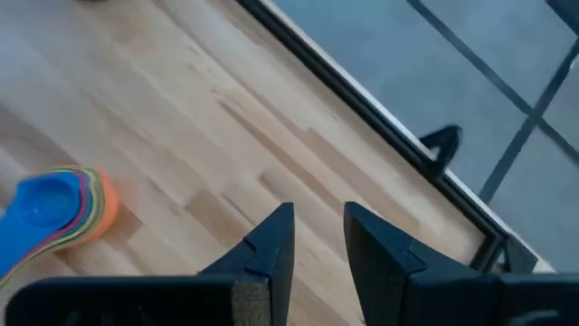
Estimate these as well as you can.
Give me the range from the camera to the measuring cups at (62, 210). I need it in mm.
290 millimeters.
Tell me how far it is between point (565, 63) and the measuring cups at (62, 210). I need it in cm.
approx 255.1 centimeters
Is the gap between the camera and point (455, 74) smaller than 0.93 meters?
No
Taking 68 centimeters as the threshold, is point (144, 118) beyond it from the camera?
No
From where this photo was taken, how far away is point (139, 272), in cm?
Maybe 35.3 centimeters.
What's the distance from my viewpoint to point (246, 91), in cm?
43.0 centimeters, roughly.
